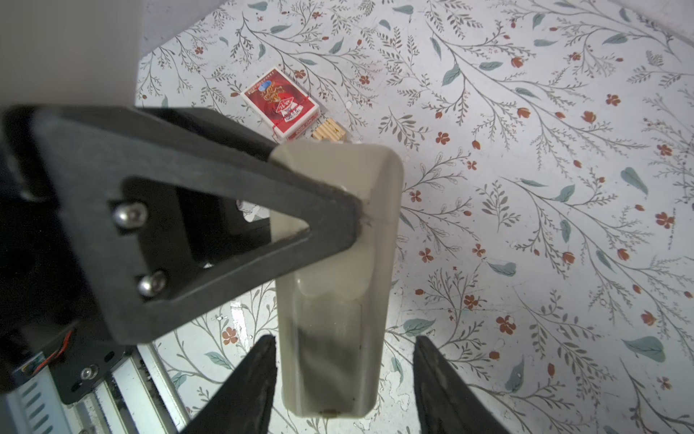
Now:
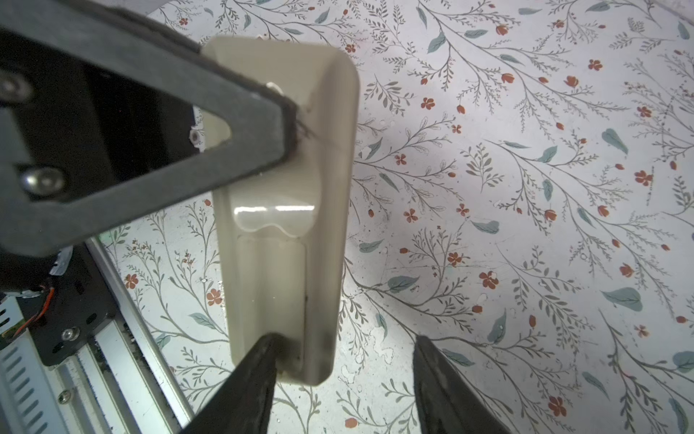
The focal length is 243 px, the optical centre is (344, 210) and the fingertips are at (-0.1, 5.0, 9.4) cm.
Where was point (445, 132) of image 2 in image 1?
[460, 168]
